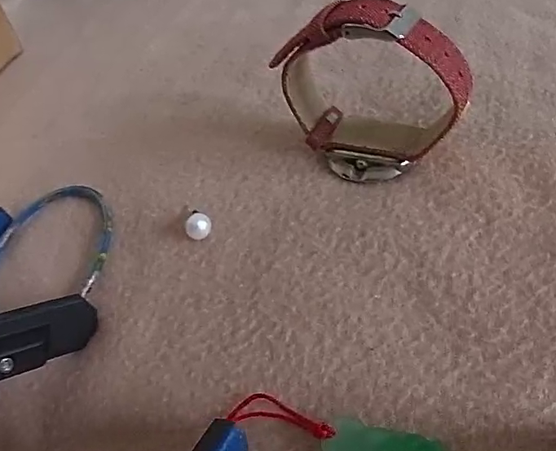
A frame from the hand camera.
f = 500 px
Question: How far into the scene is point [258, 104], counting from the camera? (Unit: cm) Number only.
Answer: 20.3

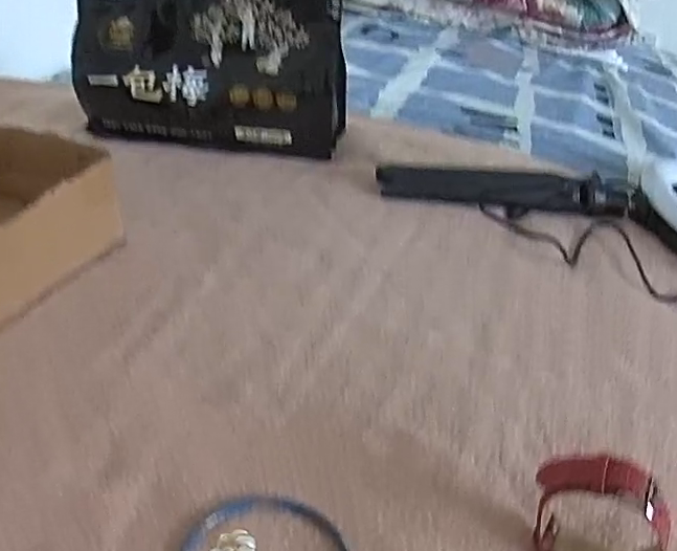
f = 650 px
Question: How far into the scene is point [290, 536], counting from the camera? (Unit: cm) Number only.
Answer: 24.1

